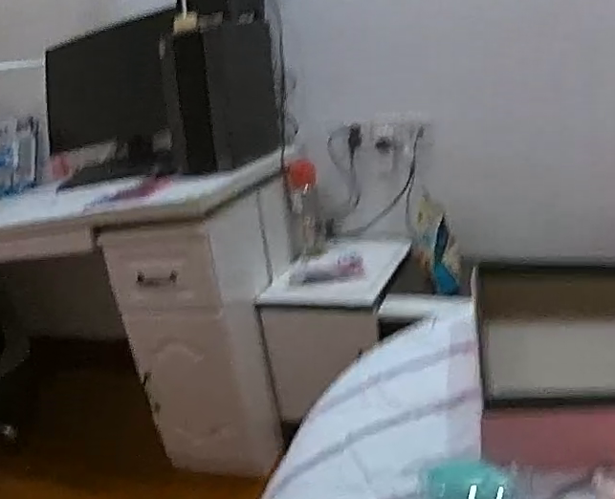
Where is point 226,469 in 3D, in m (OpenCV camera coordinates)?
(-0.232, 0.560, 1.471)

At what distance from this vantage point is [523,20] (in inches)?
53.04

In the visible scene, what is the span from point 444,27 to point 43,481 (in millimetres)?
1673

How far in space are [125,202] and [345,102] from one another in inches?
25.13

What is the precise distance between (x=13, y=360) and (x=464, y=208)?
1951 mm

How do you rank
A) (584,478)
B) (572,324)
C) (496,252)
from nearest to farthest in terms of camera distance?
(584,478), (572,324), (496,252)

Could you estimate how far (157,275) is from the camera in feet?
4.30

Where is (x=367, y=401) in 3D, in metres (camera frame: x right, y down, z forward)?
(0.045, 0.117, 0.444)

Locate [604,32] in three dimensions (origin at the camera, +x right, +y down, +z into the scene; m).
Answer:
(0.684, -0.579, 1.276)

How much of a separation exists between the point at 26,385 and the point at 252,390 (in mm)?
1275

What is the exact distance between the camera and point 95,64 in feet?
5.41

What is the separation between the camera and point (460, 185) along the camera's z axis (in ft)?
5.04

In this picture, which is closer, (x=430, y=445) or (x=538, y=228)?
(x=430, y=445)

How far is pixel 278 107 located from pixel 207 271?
1.854ft

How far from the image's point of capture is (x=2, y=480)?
159.5 centimetres

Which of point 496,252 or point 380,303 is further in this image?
point 496,252

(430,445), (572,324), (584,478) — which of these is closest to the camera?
(584,478)

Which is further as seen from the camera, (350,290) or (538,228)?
(538,228)

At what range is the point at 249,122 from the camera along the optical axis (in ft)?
4.86

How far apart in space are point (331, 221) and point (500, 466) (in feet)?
4.52

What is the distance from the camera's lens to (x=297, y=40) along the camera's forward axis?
158.0cm

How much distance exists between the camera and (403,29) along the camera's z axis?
1.47 meters

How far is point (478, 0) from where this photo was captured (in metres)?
1.37
